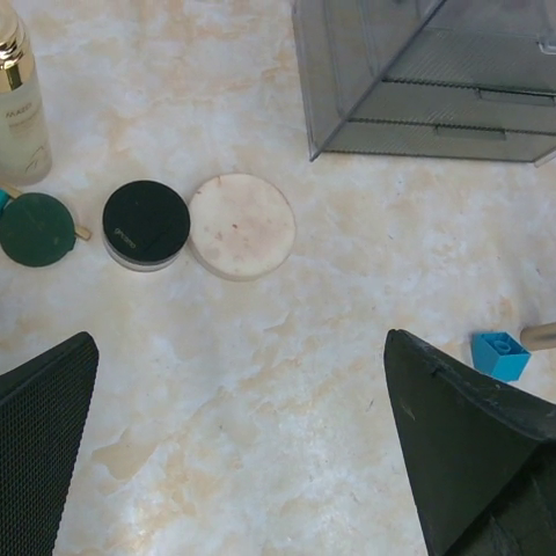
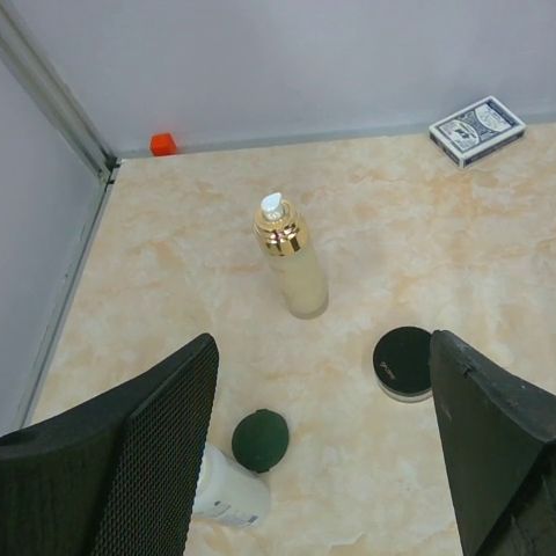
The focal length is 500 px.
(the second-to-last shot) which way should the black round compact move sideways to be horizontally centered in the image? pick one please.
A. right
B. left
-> A
